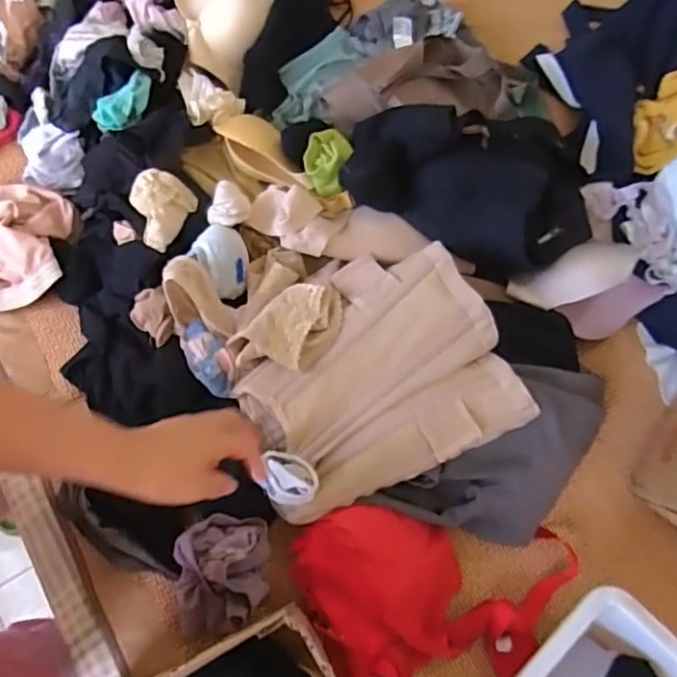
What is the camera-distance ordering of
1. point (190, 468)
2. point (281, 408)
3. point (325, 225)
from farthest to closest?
point (325, 225) > point (281, 408) > point (190, 468)

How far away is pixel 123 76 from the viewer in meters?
0.737

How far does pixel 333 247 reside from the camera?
0.690 m

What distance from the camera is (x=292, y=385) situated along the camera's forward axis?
2.078ft

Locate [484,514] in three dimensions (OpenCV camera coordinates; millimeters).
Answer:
(153, 184, 620)

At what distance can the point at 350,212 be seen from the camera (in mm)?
726

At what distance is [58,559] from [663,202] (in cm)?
86.3

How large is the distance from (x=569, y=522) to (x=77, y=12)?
3.003 ft

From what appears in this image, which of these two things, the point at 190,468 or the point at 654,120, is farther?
the point at 654,120

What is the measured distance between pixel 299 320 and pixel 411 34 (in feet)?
1.546

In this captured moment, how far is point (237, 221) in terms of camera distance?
691mm

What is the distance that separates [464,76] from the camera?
754 millimetres

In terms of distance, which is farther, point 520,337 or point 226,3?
point 226,3

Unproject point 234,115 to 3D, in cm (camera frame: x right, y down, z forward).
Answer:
(-13.3, -28.3, 75.3)

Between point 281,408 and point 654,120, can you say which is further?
point 654,120

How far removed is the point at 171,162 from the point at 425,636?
2.059ft

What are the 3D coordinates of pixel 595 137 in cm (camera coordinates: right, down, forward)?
(34.6, -27.1, 79.5)

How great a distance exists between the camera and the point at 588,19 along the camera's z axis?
889 mm

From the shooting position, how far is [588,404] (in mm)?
657

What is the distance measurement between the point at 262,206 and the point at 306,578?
432mm

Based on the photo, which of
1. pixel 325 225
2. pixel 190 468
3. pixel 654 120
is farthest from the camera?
pixel 654 120

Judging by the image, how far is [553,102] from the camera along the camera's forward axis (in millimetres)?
842

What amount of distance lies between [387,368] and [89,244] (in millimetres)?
430
